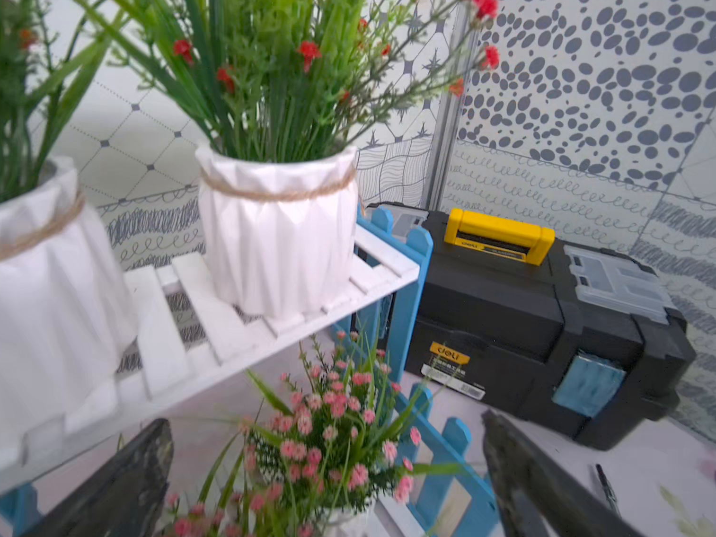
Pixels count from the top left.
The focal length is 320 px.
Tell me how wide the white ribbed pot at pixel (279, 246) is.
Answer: 0.075 m.
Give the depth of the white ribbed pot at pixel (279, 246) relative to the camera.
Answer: 0.151 m.
